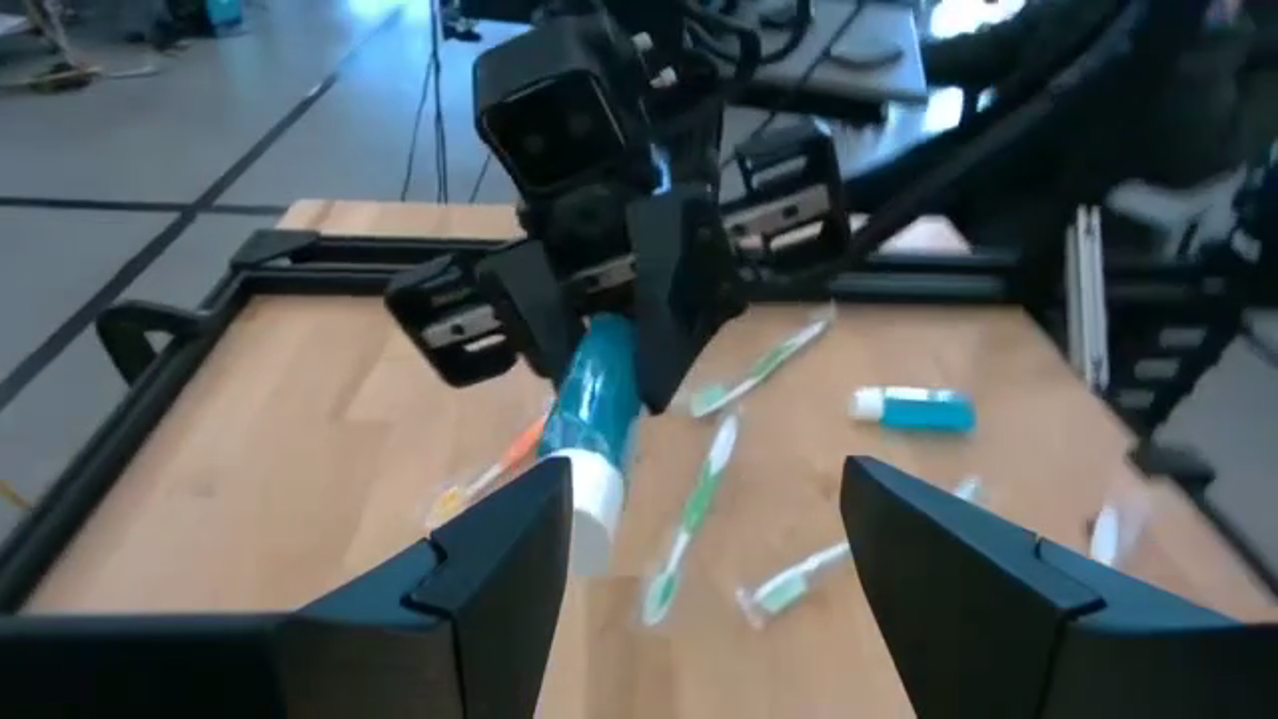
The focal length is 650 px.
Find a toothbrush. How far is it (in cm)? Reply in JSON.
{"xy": [663, 588], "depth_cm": 37.2}
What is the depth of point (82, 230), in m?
2.161
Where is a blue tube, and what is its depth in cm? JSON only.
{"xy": [596, 402], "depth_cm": 17.1}
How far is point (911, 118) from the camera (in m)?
0.944
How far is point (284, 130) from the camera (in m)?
2.901
